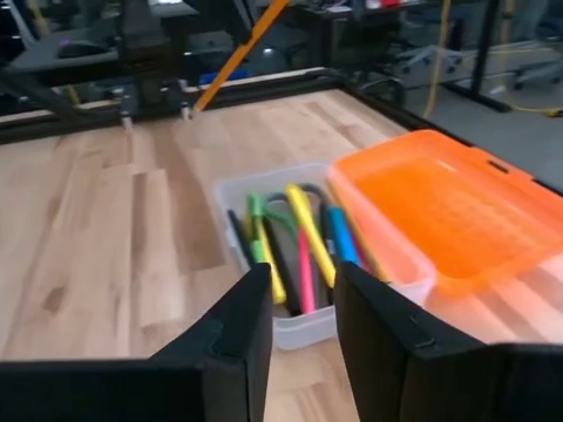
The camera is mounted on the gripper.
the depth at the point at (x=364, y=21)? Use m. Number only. 2.456
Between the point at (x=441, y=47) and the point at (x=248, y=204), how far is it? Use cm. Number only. 368.7
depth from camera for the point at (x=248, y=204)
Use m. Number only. 0.401
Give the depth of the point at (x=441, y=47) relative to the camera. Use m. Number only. 3.451
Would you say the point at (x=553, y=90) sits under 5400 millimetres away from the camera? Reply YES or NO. YES
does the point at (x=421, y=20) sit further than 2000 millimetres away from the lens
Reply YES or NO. YES
